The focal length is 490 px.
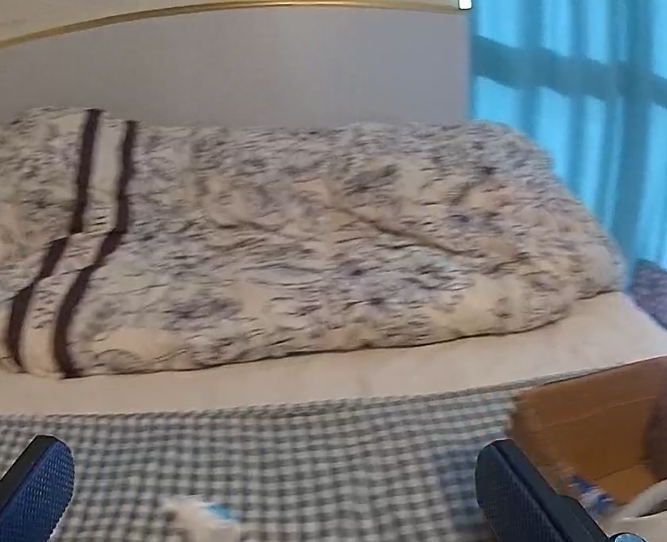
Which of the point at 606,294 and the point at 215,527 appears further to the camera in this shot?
the point at 606,294

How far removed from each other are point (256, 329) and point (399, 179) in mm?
425

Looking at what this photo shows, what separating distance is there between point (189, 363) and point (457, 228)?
19.53 inches

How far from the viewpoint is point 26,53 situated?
1.143 m

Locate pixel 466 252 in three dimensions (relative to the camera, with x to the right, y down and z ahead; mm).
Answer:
(222, -32, 800)

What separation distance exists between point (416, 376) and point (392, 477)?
19.0cm

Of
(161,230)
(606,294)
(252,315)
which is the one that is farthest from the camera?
(161,230)

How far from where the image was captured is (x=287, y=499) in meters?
0.455

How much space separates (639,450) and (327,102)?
1.181 m

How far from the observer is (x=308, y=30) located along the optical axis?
4.159ft

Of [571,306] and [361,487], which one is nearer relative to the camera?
[361,487]

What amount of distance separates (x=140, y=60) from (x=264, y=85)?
1.191ft

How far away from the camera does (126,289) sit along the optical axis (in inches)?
28.93

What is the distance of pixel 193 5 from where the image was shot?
1.198 meters

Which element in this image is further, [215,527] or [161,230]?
[161,230]

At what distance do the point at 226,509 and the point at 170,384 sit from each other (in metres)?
0.241

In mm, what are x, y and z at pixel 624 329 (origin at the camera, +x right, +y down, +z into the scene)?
(498, 88, 725)

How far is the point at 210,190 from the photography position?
38.97 inches

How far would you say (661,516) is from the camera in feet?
0.895

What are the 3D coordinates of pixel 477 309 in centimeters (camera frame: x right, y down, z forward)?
(21.5, 5.4, 70.7)

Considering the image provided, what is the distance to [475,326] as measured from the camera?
0.711 m

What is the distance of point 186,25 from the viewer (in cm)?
121.0

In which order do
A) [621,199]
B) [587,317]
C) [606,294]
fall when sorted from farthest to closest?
[621,199]
[606,294]
[587,317]
